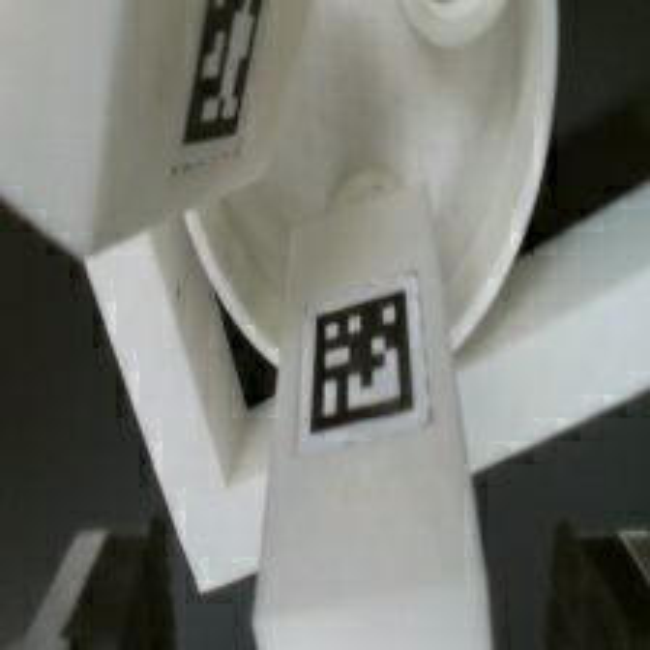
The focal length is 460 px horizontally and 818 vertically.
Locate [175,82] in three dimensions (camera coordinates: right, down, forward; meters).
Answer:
(-0.025, -0.022, 0.074)

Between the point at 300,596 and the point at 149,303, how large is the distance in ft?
0.274

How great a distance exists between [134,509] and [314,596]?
0.463 ft

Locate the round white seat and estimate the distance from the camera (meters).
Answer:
[465,132], 0.137 meters

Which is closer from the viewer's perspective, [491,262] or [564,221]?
[491,262]

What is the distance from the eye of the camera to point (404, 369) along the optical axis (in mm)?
87

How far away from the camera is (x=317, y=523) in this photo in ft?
0.249

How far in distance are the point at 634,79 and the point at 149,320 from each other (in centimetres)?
15.2

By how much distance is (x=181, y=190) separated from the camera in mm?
86

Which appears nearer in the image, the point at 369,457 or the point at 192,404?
the point at 369,457

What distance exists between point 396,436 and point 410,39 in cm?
7.8

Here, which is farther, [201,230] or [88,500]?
[88,500]

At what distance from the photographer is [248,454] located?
0.502ft

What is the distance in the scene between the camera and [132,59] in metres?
0.063

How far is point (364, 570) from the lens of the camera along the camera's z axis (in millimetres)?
70

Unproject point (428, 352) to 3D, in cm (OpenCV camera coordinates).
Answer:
(1.9, 0.4, 8.7)

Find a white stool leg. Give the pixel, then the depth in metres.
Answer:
(364, 436), 0.082 metres

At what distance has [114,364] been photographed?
173 mm

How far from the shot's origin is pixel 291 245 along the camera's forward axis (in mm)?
114
